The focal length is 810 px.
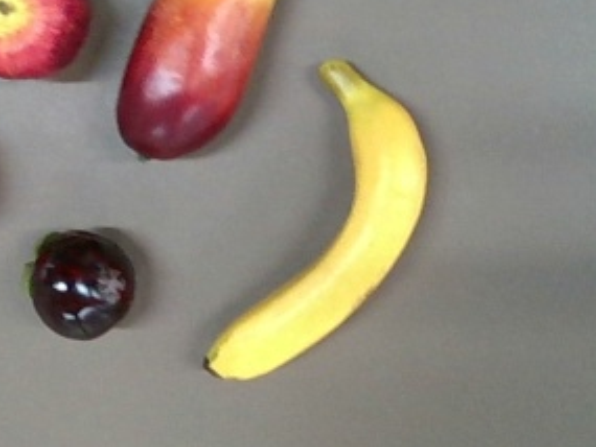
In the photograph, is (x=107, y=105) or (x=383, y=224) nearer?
(x=383, y=224)

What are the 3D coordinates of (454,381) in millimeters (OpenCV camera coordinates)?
(90, 91, 488)

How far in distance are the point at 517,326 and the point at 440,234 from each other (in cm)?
6.9

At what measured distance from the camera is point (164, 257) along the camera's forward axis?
48.2cm

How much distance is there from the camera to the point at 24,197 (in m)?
0.477

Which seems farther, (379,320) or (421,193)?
(379,320)

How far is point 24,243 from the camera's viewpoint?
1.581ft

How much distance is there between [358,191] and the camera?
0.442 m

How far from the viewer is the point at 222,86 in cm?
41.8

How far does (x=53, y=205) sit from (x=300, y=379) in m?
0.181

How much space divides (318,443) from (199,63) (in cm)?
24.0

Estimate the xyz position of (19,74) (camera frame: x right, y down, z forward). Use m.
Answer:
(-0.147, -0.079, 0.412)

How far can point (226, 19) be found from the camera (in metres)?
0.411

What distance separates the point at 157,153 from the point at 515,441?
0.267m

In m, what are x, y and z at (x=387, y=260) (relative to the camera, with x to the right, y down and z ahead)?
(0.047, 0.019, 0.445)

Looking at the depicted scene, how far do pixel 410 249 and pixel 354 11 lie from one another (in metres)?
0.139

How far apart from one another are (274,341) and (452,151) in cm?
14.6

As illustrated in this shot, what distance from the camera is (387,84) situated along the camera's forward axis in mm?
463

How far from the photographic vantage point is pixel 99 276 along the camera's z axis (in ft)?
1.427

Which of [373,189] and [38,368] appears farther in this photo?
[38,368]

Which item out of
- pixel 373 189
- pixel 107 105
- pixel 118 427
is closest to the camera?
pixel 373 189

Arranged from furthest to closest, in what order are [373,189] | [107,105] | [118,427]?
[118,427]
[107,105]
[373,189]

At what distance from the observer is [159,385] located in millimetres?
494
